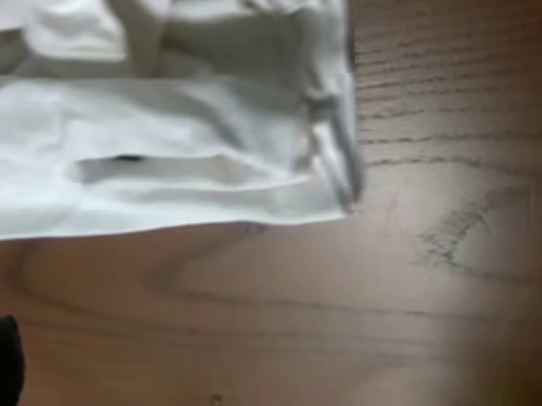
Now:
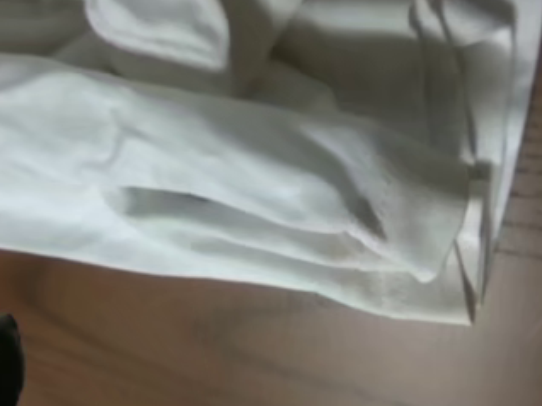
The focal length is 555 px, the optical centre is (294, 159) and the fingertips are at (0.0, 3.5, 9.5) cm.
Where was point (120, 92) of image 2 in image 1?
[57, 88]
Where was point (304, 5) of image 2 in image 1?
[174, 6]
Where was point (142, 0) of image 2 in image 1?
[60, 22]
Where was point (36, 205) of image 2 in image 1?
[17, 193]
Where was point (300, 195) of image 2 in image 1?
[189, 133]
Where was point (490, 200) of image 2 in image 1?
[341, 121]
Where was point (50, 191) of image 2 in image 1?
[26, 179]
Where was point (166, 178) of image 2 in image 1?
[103, 145]
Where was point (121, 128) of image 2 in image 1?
[64, 115]
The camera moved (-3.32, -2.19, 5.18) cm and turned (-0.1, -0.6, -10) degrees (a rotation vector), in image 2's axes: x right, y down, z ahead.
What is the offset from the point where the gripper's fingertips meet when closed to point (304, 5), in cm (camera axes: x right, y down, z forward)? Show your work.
Match in image 1: (174, 6)
Lens distortion: small
Without the rotation = (174, 6) rotated by (0.1, 0.6, 10) degrees = (208, -13)
Disparity in x = 208 − 304 = -96 px
Pixels from centre = 208 − 294 = -86 px
Depth = (focal length × move right − pixels from centre × move ahead) ÷ disparity = (555 × (-3.32) − (-86) × 5.18) ÷ (-96) = (-1842.6 − (-445.48)) ÷ (-96) = -1397.12 ÷ (-96) = 14.6 cm
Right of the camera = (x − centre x) × depth ÷ focal length = (304 − 294) × 14.6 ÷ 555 = 0.3 cm
Down from the camera = (y − centre y) × depth ÷ focal length = (5 − 159) × 14.6 ÷ 555 = -4.1 cm
From the fingertips = (right, down, depth) − fingertips = (0.3, -4.1, 14.6) − (0.0, 3.5, 9.5) = (0.3, -7.6, 5.1) cm
Would the fingertips close on that exact spot? no
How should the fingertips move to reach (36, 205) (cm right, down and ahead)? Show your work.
Match in image 1: (17, 193)
Lens distortion: small
Without the rotation = (17, 193) rotated by (0.1, 0.6, 10) degrees = (23, 144)
Disparity in y = 144 − 205 = -61 px
Pixels from centre = 144 − 159 = -15 px
Depth = (focal length × move down − pixels from centre × move ahead) ÷ disparity = (555 × (-2.19) − (-15) × 5.18) ÷ (-61) = (-1215.45 − (-77.7)) ÷ (-61) = -1137.75 ÷ (-61) = 18.7 cm
Right of the camera = (x − centre x) × depth ÷ focal length = (36 − 294) × 18.7 ÷ 555 = -8.7 cm
Down from the camera = (y − centre y) × depth ÷ focal length = (205 − 159) × 18.7 ÷ 555 = 1.5 cm
From the fingertips = (right, down, depth) − fingertips = (-8.7, 1.5, 18.7) − (0.0, 3.5, 9.5) = (-8.7, -2.0, 9.2) cm
Would the fingertips close on that exact spot? no
